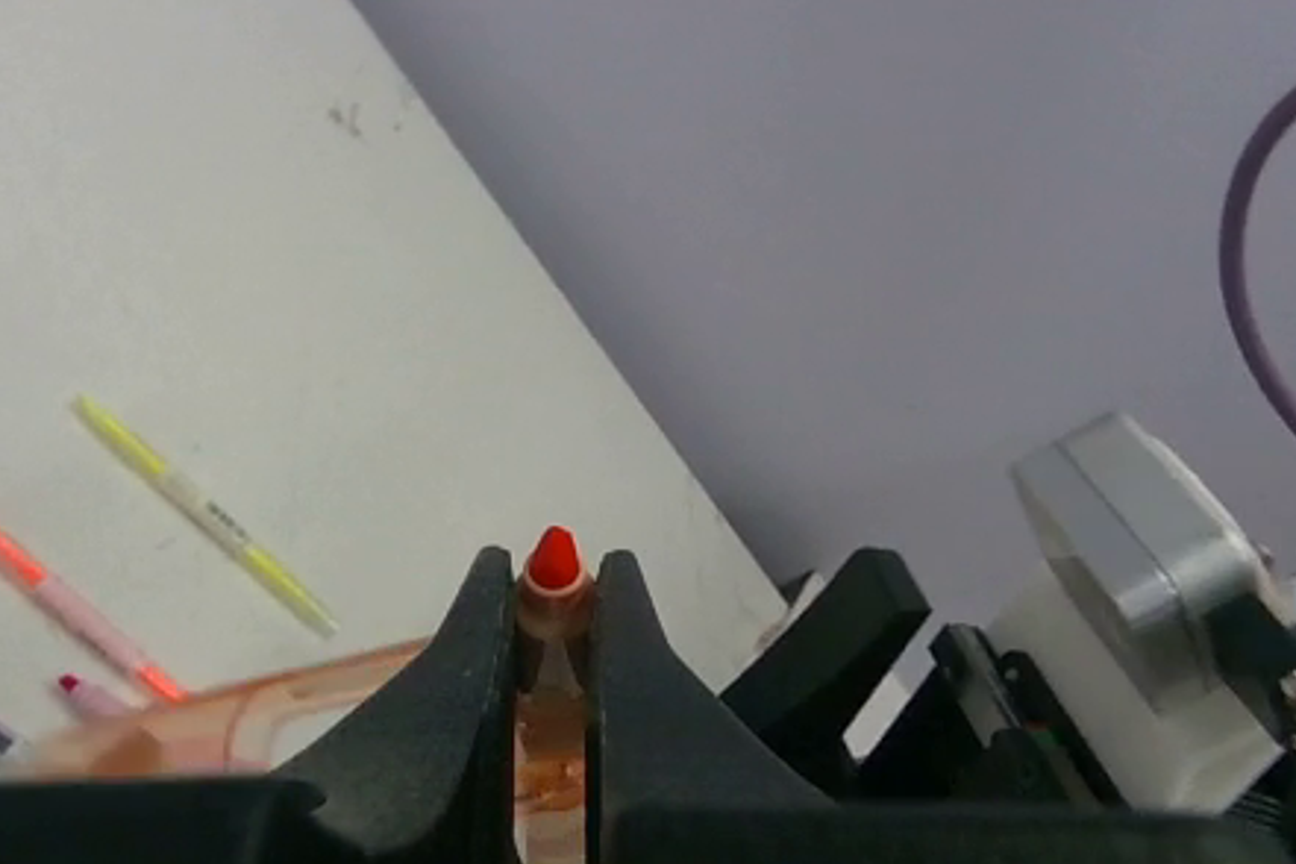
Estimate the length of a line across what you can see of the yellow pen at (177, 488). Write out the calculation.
Actual size ~ 14.3 cm
Endpoints: (76, 399), (334, 627)
Size in the image = sqrt((334 - 76)**2 + (627 - 399)**2) = 344 px
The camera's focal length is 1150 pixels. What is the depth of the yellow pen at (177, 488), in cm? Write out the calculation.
Distance = focal length * actual size / size in the image = 1150 * 14.3 / 344 = 47.8 cm
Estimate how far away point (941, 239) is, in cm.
74.0
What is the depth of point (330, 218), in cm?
65.4
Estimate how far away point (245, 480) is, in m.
0.513
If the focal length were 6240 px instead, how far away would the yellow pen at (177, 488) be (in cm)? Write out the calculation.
Distance = focal length * actual size / size in the image = 6240 * 14.3 / 344 = 259.4 cm
